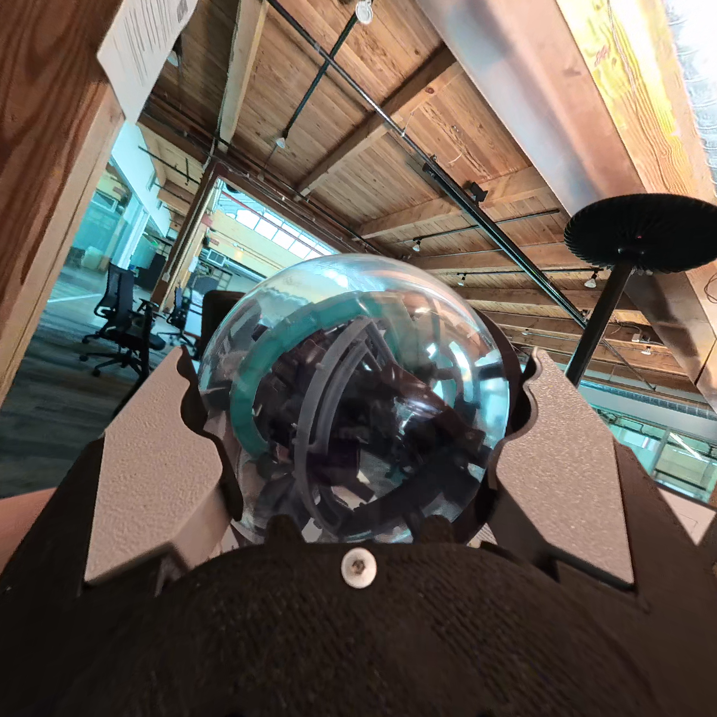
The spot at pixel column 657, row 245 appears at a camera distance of 36 in.
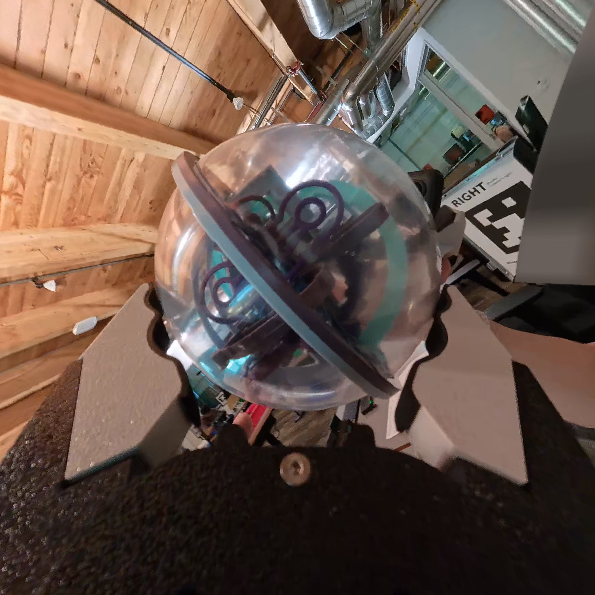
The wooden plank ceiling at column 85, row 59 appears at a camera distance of 67 in.
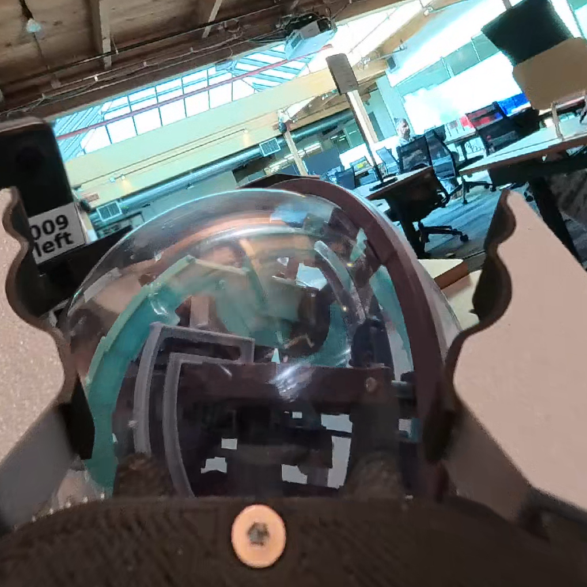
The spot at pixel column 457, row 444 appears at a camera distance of 3 in.
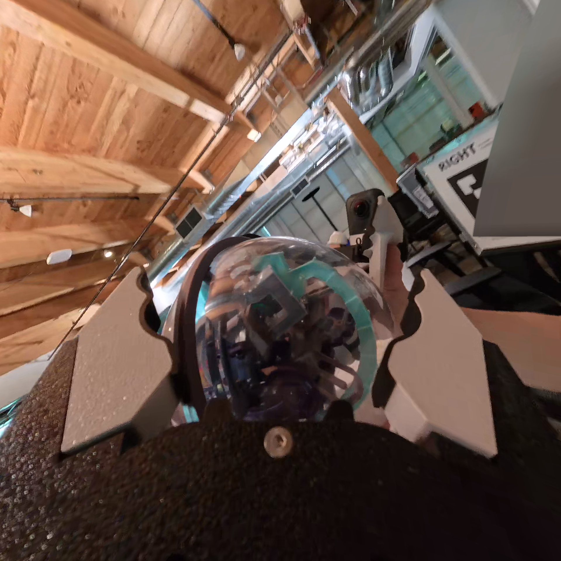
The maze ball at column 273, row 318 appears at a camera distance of 5 in.
